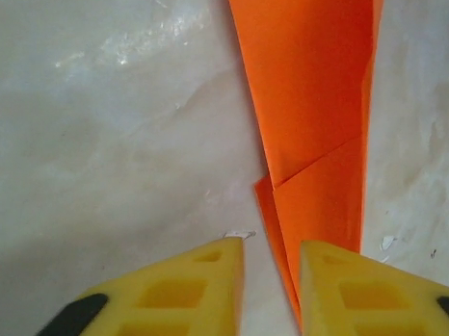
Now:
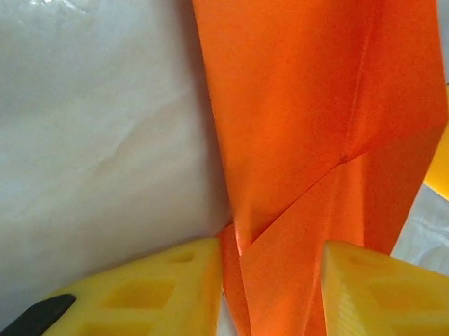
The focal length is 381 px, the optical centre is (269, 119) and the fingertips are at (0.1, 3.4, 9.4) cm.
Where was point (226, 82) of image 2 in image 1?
[255, 52]
